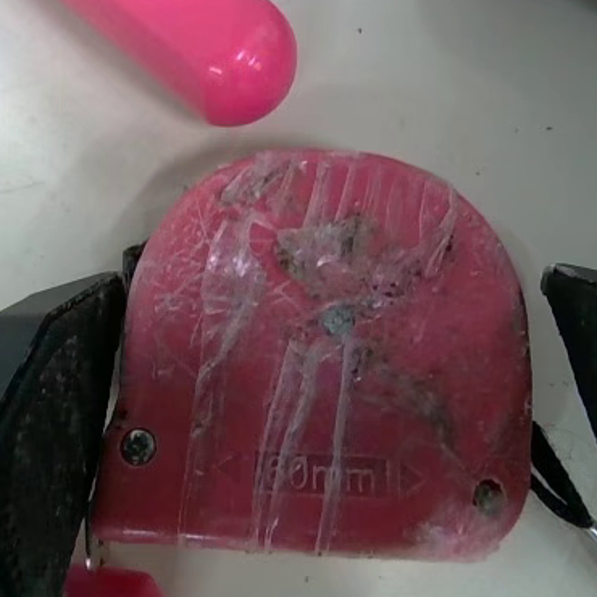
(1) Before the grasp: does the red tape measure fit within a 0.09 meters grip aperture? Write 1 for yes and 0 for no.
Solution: 1
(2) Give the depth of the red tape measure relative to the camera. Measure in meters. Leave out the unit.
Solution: 0.083
